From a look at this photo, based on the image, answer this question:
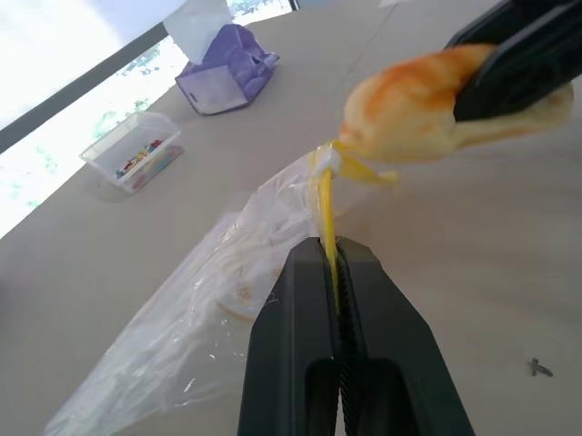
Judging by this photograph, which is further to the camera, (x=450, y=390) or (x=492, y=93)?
(x=492, y=93)

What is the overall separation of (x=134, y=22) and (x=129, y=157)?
22.00 inches

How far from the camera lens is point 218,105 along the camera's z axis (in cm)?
47.3

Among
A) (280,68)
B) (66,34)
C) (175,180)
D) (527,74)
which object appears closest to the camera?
(527,74)

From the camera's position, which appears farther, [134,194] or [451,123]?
[134,194]

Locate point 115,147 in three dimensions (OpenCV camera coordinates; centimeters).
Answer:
(-23.7, -10.2, 48.3)

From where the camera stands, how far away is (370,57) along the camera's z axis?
41.0cm

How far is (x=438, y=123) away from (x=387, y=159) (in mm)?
24

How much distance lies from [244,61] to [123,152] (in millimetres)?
201

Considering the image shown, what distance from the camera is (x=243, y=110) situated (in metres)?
0.46

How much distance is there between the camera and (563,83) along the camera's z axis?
130 mm

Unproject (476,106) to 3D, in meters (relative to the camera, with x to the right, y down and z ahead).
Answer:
(0.072, -0.045, 0.138)

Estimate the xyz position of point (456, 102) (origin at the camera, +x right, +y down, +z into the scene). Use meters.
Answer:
(0.065, -0.047, 0.139)

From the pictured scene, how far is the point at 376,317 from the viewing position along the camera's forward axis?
0.07 metres

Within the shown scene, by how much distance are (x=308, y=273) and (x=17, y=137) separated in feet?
2.84

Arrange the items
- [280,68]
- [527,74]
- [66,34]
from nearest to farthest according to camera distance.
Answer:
[527,74]
[280,68]
[66,34]

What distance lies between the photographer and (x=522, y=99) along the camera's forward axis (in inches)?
5.34

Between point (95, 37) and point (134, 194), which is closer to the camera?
point (134, 194)

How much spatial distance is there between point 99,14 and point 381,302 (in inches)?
37.88

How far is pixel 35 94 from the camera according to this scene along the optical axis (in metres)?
0.73

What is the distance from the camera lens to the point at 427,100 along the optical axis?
0.447 feet

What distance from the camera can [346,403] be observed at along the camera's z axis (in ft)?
0.22

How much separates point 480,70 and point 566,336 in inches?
4.23
